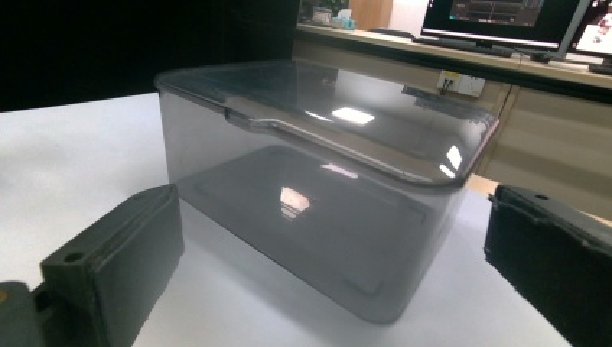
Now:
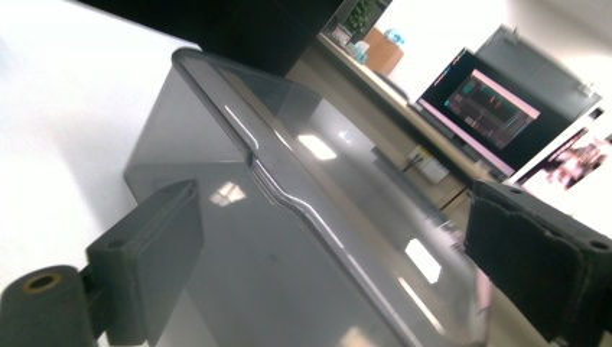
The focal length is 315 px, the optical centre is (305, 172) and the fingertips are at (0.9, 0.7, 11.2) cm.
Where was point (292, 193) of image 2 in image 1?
[261, 117]
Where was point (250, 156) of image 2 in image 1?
[226, 112]
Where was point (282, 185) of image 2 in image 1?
[252, 116]
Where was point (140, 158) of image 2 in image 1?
[175, 170]
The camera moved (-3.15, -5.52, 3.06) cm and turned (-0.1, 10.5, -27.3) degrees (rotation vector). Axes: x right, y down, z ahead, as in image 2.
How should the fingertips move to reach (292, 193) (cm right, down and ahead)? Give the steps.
Same point in image 1: (261, 117)
Lens distortion: small
With the camera's turn undone = (261, 117) rotated by (0.1, -10.5, 27.3) degrees = (234, 86)
Parallax in y = 86 - 193 = -107 px
Pixels from centre = 86 - 172 = -86 px
Depth = (focal length · move down - pixels from centre · move ahead) / parallax = (315 · (-5.52) - (-86) · 3.06) / (-107) = (-1738.8 - (-263.16)) / (-107) = -1475.64 / (-107) = 13.8 cm
Right of the camera = (x - centre x) · depth / focal length = (292 - 305) · 13.8 / 315 = -0.6 cm
Down from the camera = (y - centre y) · depth / focal length = (193 - 172) · 13.8 / 315 = 0.9 cm
Offset = (right, down, depth) - fingertips = (-0.6, 0.9, 13.8) - (0.9, 0.7, 11.2) = (-1.5, 0.2, 2.6) cm
If I closed now, would that point be between the fingertips? no
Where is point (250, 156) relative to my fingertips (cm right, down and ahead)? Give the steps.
Same point in image 1: (226, 112)
Lens distortion: small
With the camera's turn undone = (226, 112) rotated by (0.1, -10.5, 27.3) degrees = (203, 63)
Parallax in y = 63 - 156 = -93 px
Pixels from centre = 63 - 172 = -109 px
Depth = (focal length · move down - pixels from centre · move ahead) / parallax = (315 · (-5.52) - (-109) · 3.06) / (-93) = (-1738.8 - (-333.54)) / (-93) = -1405.26 / (-93) = 15.1 cm
Right of the camera = (x - centre x) · depth / focal length = (250 - 305) · 15.1 / 315 = -2.6 cm
Down from the camera = (y - centre y) · depth / focal length = (156 - 172) · 15.1 / 315 = -0.8 cm
Offset = (right, down, depth) - fingertips = (-2.6, -0.8, 15.1) - (0.9, 0.7, 11.2) = (-3.5, -1.5, 3.9) cm
If I closed now, would that point be between the fingertips? no
